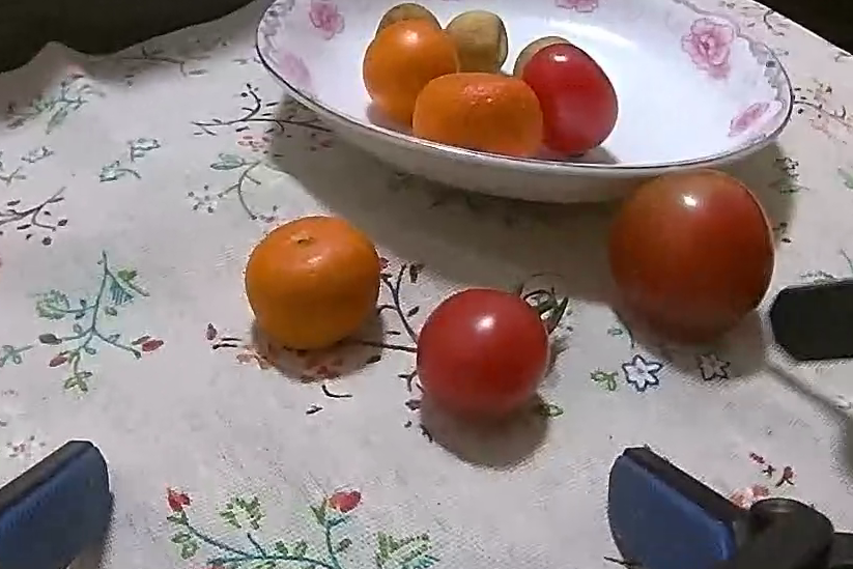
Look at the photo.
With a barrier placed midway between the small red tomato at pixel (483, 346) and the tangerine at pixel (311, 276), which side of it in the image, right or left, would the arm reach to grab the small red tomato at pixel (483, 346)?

Right.

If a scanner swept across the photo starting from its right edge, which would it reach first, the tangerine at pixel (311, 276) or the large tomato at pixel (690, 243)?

The large tomato.

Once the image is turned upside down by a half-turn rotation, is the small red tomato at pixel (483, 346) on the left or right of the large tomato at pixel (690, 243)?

Right.

